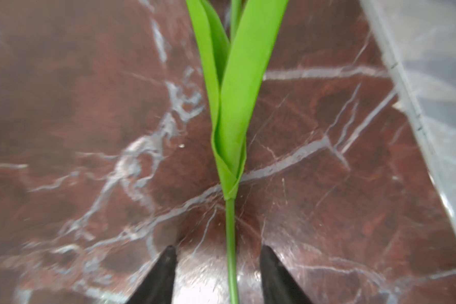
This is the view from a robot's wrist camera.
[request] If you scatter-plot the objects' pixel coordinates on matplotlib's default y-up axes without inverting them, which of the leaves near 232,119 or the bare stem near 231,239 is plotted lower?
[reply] the leaves
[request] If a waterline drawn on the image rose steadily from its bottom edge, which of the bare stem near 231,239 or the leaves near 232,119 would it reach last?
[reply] the leaves
